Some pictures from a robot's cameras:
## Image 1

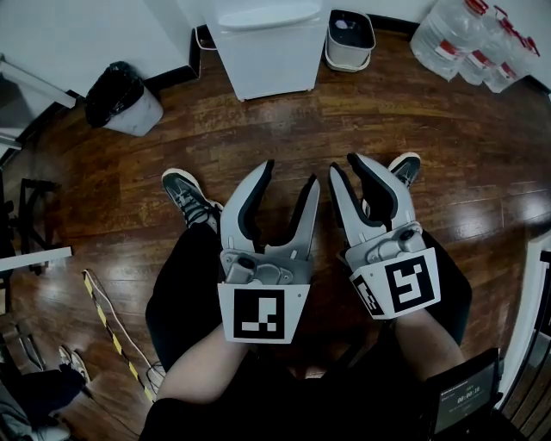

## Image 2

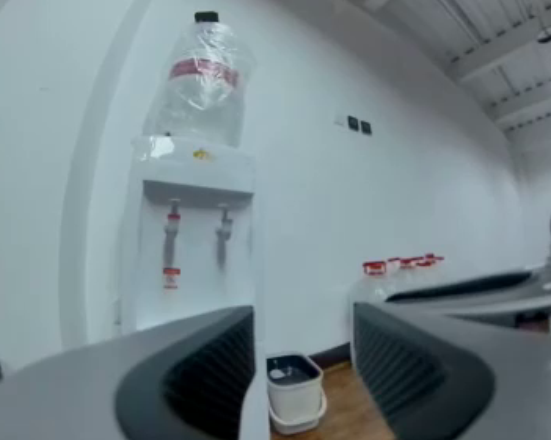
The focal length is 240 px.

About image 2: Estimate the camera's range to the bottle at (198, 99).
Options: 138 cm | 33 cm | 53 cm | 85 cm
53 cm
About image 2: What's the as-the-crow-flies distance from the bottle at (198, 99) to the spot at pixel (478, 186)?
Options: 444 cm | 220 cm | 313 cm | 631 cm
313 cm
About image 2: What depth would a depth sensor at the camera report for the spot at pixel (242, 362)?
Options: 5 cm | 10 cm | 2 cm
10 cm
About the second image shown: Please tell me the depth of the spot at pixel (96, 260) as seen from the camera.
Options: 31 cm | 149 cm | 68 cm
68 cm
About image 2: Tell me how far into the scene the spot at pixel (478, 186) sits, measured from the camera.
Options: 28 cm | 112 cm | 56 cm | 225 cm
225 cm
